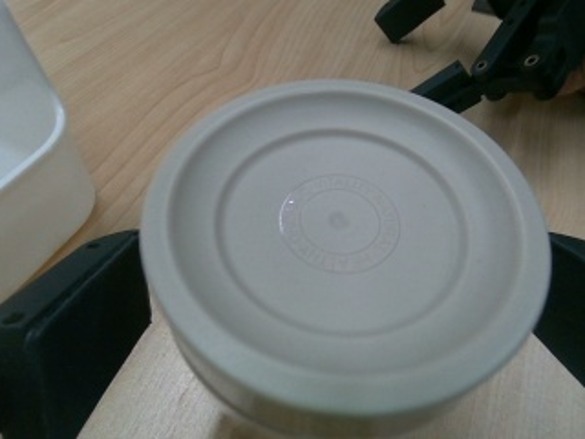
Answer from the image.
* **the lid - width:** 3 inches
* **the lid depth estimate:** 3 inches
